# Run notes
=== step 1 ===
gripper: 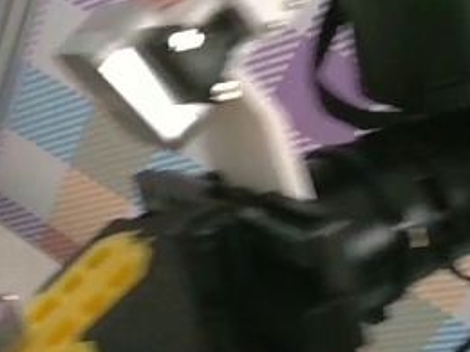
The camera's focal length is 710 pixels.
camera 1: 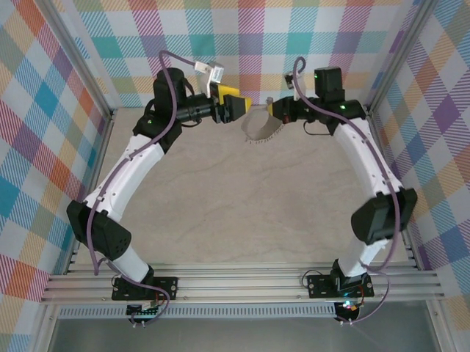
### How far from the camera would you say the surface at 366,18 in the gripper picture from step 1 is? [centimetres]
Its depth is about 23.7 cm.

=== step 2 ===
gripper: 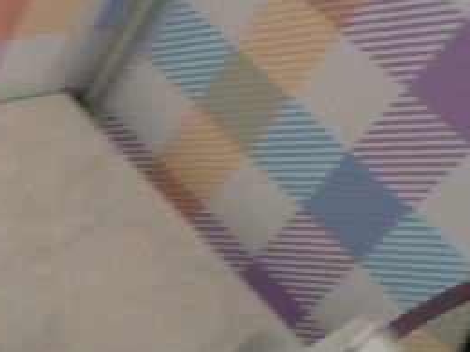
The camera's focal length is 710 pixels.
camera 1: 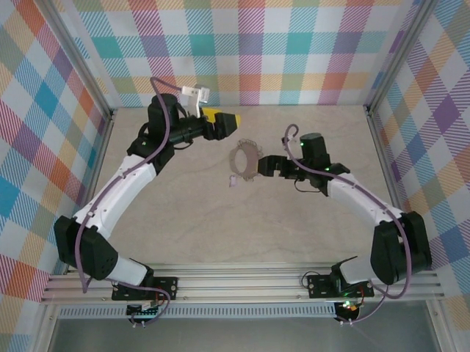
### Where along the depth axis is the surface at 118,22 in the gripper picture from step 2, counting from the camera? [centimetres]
It's about 83.8 cm away.

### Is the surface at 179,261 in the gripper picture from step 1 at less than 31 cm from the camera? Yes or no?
Yes

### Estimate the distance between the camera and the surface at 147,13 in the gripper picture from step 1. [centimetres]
19.8 cm or so.

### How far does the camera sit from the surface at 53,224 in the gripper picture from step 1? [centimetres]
Looks like 85.7 cm.

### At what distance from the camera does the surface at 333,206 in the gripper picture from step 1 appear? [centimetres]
Roughly 22.9 cm from the viewpoint.

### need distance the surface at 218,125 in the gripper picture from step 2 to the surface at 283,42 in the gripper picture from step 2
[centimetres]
Looks like 12.5 cm.

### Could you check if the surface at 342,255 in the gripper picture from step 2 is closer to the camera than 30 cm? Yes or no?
No

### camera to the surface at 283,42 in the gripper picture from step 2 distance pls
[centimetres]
Approximately 77.8 cm.

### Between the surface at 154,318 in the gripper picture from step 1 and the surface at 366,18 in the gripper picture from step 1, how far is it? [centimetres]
About 11.9 cm.

